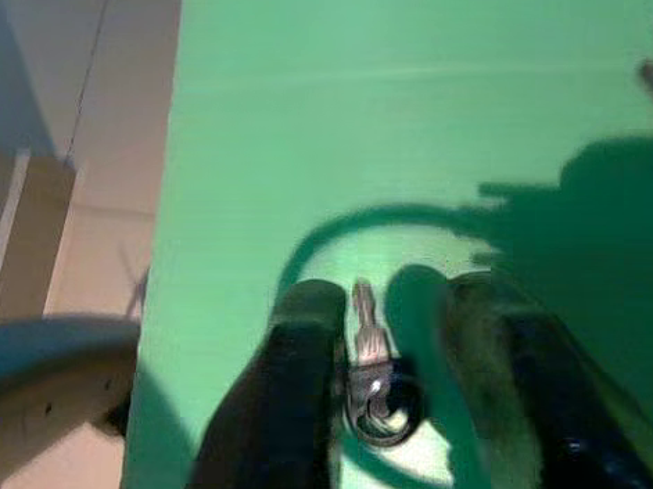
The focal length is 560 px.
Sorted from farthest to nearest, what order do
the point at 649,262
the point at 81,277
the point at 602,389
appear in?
the point at 81,277 > the point at 649,262 > the point at 602,389

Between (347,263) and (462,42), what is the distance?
0.234 feet

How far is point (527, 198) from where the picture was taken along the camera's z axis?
0.474ft

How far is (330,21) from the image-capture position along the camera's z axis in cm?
17.4

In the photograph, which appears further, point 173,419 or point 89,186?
point 89,186

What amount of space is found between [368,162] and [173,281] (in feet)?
0.23

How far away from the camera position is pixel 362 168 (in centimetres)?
16.1

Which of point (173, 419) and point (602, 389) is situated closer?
point (602, 389)

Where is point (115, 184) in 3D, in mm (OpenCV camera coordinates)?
(-326, -91, 888)

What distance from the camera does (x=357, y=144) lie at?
0.16 m

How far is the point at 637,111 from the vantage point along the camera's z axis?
0.14 meters

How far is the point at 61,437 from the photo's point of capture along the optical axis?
0.36m

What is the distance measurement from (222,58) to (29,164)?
81.0 centimetres

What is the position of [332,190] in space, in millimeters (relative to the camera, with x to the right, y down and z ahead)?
(2, -15, 163)

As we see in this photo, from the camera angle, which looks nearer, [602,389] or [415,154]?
[602,389]

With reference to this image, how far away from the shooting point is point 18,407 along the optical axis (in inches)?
12.68

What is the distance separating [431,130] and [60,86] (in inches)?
37.58

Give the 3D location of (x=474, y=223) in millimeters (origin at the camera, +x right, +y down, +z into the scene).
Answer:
(40, -5, 148)

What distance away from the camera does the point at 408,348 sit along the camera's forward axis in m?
0.14

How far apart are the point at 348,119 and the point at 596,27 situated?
2.83 inches

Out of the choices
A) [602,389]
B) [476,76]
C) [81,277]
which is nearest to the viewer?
[602,389]

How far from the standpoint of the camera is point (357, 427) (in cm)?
14.2

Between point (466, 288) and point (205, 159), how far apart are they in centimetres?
10.4
